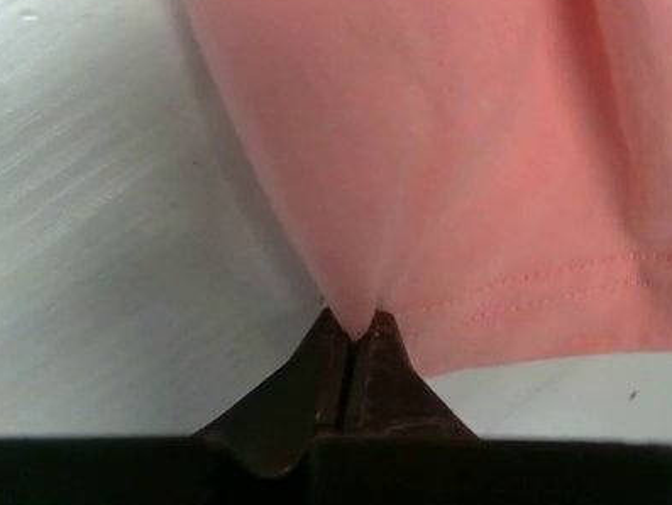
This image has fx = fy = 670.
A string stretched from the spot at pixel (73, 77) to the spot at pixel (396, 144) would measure 2.4 inches.
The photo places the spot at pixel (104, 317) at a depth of 5.5 inches.
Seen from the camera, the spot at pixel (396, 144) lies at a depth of 5.3 inches.
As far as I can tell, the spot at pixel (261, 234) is 5.6 inches from the camera.
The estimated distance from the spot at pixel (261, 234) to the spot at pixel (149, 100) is 1.4 inches.
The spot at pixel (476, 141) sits 5.5 inches from the camera.
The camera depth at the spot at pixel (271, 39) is 4.9 inches.
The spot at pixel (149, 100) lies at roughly 5.0 inches from the camera.
